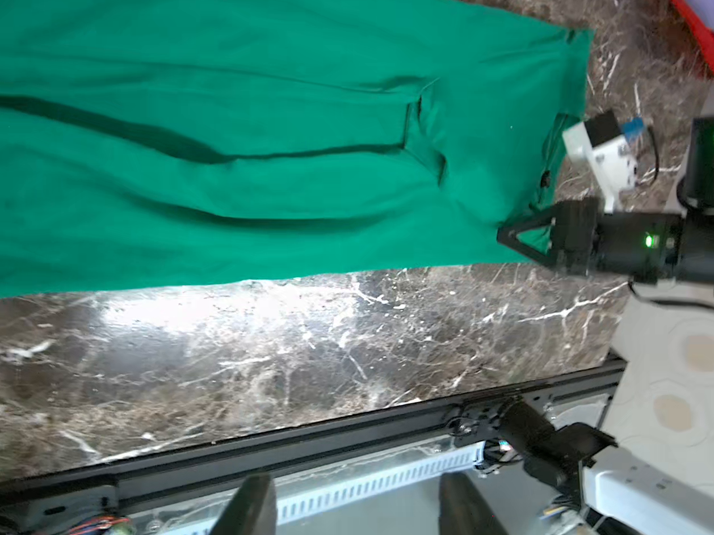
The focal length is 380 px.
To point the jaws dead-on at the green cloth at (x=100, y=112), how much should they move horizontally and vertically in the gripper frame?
Left by 16.9cm, then up by 6.5cm.

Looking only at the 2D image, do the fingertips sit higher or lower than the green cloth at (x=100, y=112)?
Lower.

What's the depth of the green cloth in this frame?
25.3cm.

